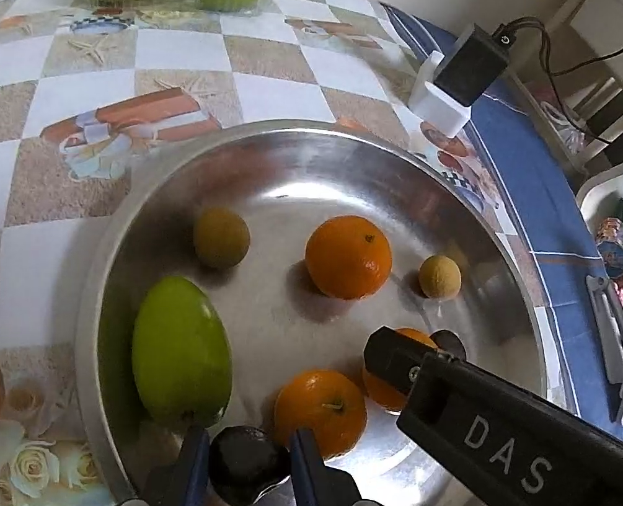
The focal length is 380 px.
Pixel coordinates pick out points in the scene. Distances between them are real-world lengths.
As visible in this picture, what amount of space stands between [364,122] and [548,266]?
0.201 metres

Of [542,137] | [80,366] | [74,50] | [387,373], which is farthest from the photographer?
[542,137]

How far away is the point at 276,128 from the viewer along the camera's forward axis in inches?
7.32

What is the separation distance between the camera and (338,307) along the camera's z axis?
0.188m

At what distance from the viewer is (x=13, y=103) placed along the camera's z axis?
17.6 cm

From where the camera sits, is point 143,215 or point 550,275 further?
point 550,275

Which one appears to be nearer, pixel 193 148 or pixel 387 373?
pixel 387 373

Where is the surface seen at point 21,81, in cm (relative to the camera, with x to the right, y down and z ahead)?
(-18.3, -13.2, 18.5)

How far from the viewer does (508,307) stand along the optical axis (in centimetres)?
21.0

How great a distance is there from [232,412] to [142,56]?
0.242 meters

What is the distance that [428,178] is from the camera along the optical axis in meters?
0.220

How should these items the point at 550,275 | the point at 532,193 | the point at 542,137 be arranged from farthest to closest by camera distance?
the point at 542,137
the point at 532,193
the point at 550,275

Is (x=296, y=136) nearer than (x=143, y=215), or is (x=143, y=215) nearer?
(x=143, y=215)

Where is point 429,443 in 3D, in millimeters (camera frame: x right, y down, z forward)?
(25, 36, 67)

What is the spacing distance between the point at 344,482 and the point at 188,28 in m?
0.322

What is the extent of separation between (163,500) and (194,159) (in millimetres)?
135

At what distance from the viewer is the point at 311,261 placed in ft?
0.572

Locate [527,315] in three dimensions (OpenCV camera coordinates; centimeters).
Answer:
(13.2, 3.0, 20.3)

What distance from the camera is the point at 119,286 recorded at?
126 millimetres

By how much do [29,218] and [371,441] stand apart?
0.198 m

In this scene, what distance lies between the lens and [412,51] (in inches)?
15.48

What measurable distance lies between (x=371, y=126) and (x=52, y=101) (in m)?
0.217

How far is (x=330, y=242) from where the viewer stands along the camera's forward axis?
168mm
